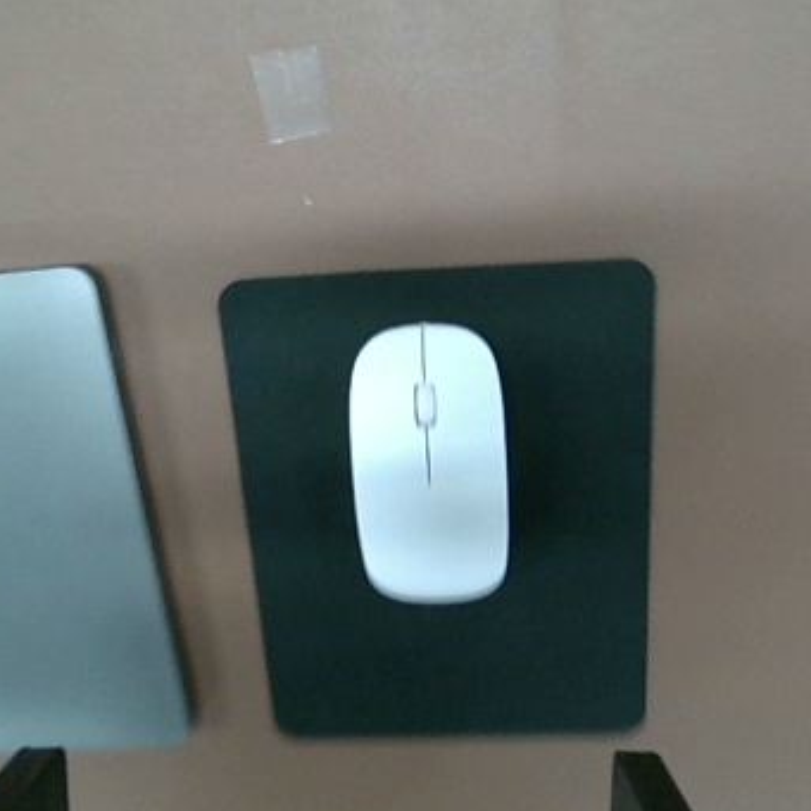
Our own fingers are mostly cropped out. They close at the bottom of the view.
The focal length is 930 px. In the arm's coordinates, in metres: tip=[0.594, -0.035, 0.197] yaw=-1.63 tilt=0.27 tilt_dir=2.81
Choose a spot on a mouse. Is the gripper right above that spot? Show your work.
Mouse: pixel (426, 388)
Spot straight below the gripper: (410, 407)
Gap right in the picture ≈ 0.007 m
Gap up in the picture ≈ 0.007 m
Picture right, in the arm's axes = (cos(yaw), sin(yaw)) = (cos(-1.63), sin(-1.63)) = (-0.059, -0.998)
Picture up, in the arm's axes = (-sin(yaw), cos(yaw)) = (0.998, -0.059)
Move = gap right * picture right + gap up * picture up = 0.007 * (-0.059, -0.998) + 0.007 * (0.998, -0.059) = (0.007, -0.007) m
Goal = tip + move = (0.594, -0.035) + (0.007, -0.007) = (0.601, -0.042) m
Distance to move = sqrt(0.007^2 + (-0.007)^2) = 0.010 m
Lined up (within 0.02 m)? 0.010 < 0.02, so yes
